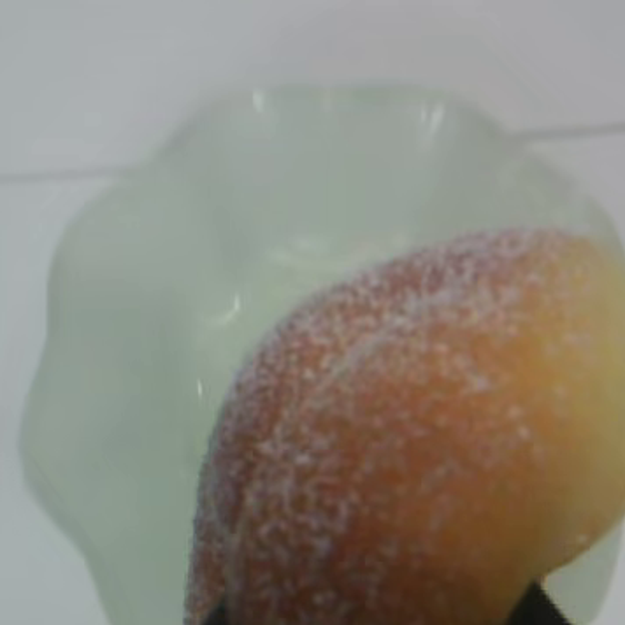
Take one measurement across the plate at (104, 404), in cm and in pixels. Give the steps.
Physical size ≈ 20.8 cm
Edge pixels: (46, 507), (482, 112)
Size in pixels = √((482 − 46)² + (507 − 112)²) = 588 px
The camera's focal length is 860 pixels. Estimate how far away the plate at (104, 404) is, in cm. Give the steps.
Distance = focal length × physical size ÷ size in pixels = 860 × 20.8 ÷ 588 = 30.4 cm
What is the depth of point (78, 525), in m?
0.319
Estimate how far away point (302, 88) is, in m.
0.313
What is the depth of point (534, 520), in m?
0.091
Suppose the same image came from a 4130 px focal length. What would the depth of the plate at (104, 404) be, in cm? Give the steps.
Distance = focal length × physical size ÷ size in pixels = 4130 × 20.8 ÷ 588 = 146.1 cm
